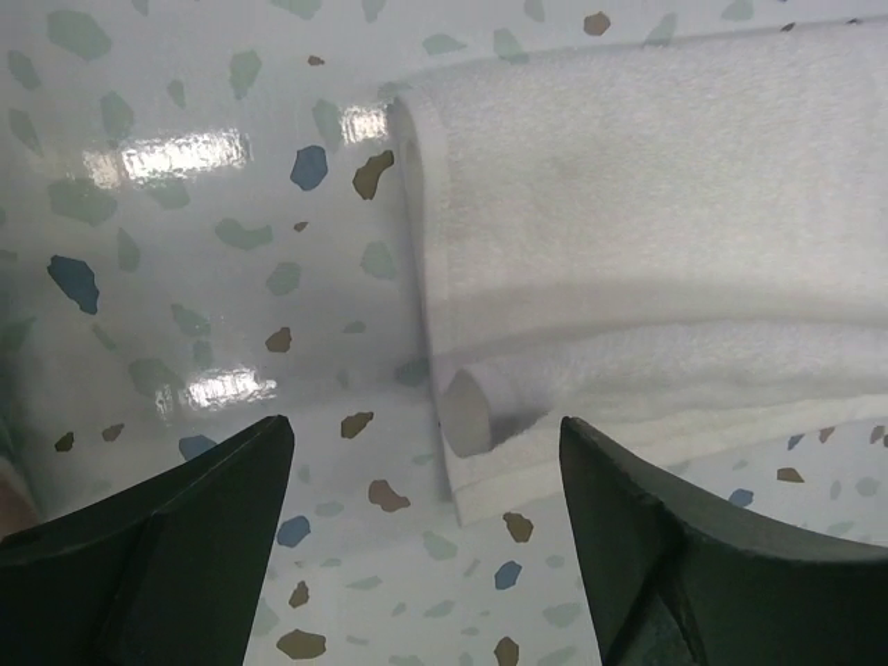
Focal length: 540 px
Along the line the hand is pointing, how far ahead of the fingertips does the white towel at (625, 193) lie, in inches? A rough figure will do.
4 inches
